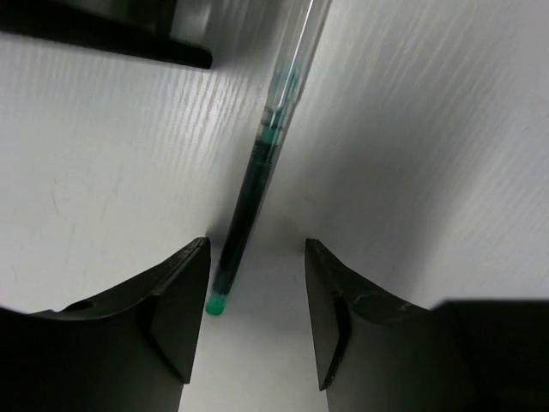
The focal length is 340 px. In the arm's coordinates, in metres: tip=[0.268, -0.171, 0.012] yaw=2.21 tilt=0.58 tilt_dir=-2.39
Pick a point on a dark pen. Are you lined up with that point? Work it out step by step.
Dark pen: pixel (258, 180)
Going straight down, the gripper lands at: (257, 243)
Gap right in the image: about 0.001 m
Gap up in the image: about 0.029 m
Image right, in the arm's axes = (cos(yaw), sin(yaw)) = (cos(2.21), sin(2.21)) = (-0.597, 0.803)
Image up, in the arm's axes = (-sin(yaw), cos(yaw)) = (-0.803, -0.597)
Move = gap right * image right + gap up * image up = 0.001 * (-0.597, 0.803) + 0.029 * (-0.803, -0.597) = (-0.024, -0.017) m
Target = tip + move = (0.268, -0.171) + (-0.024, -0.017) = (0.244, -0.188) m
Distance to move = sqrt((-0.024)^2 + (-0.017)^2) = 0.029 m
Lined up (within 0.02 m)? 0.029 >= 0.02, so no
